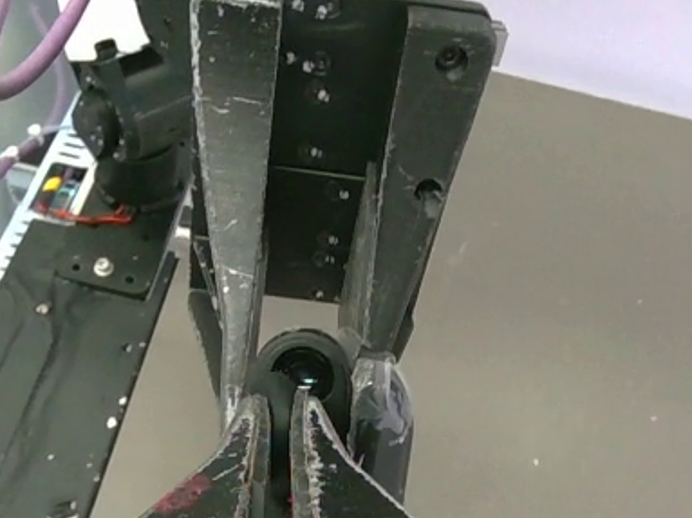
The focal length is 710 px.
hey which is further back, pixel (x=620, y=92) or pixel (x=91, y=121)
pixel (x=620, y=92)
If you measured from the camera, would pixel (x=441, y=204) or pixel (x=73, y=51) be closer?
pixel (x=441, y=204)
Give an estimate of the distance between pixel (x=311, y=471) and pixel (x=262, y=401).
~0.042 metres
At what distance from the camera does pixel (x=262, y=401) appear?
~0.140 metres
am i right that pixel (x=579, y=343) is further from camera than pixel (x=311, y=471)
yes
How distant is pixel (x=441, y=204) from pixel (x=579, y=343)?
~0.418 metres
